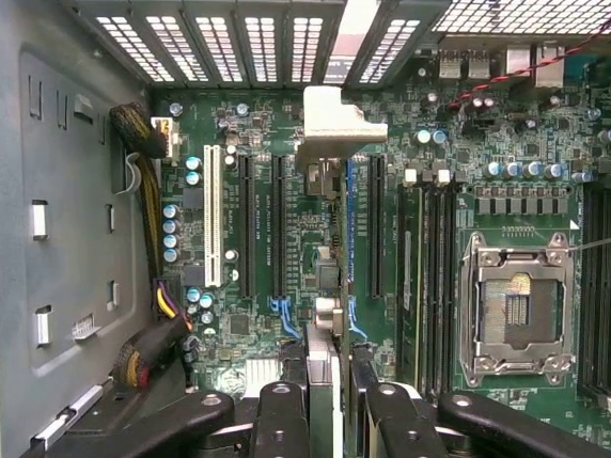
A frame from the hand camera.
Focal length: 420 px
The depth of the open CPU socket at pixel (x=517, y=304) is 27.5cm.
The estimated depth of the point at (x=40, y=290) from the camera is 14.7cm.
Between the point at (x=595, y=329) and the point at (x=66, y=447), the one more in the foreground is the point at (x=66, y=447).
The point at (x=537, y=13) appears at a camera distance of 21.2cm.
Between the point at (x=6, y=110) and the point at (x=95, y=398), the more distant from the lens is the point at (x=95, y=398).
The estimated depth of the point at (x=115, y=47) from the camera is 19.9cm.
